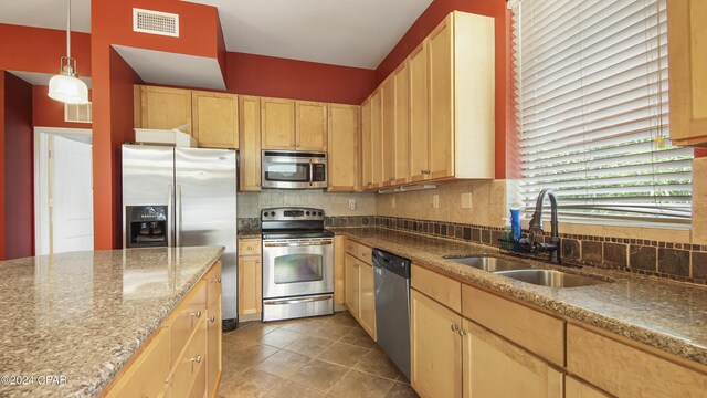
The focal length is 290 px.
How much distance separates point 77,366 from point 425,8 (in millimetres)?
3229

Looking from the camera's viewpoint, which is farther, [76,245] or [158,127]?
[76,245]

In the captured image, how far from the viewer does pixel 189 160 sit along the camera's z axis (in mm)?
2641

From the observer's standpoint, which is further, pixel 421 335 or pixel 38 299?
pixel 421 335

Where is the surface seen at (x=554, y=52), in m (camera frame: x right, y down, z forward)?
(1.15, -0.84, 1.69)

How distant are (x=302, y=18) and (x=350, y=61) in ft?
3.31

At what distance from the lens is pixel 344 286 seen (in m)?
3.29

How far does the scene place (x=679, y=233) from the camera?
43.8 inches

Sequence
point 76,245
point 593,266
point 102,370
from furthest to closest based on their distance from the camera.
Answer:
point 76,245
point 593,266
point 102,370

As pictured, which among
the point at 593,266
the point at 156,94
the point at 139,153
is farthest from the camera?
the point at 156,94

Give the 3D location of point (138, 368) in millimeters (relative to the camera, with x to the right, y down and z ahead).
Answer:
(-515, 406, 706)

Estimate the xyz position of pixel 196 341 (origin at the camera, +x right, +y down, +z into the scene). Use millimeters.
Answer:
(-686, 619, 1285)

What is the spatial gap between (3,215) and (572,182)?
4.85 metres

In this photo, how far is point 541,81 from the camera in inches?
69.9

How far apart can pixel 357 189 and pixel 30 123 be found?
366 cm

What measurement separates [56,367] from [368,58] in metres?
3.84

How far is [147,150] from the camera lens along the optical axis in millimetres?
2508

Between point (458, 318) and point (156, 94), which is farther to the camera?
point (156, 94)

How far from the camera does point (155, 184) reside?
99.7 inches

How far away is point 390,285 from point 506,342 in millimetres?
1012

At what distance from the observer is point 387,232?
10.4 ft

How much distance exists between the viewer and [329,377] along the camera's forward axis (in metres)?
2.09

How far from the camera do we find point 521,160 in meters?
1.90
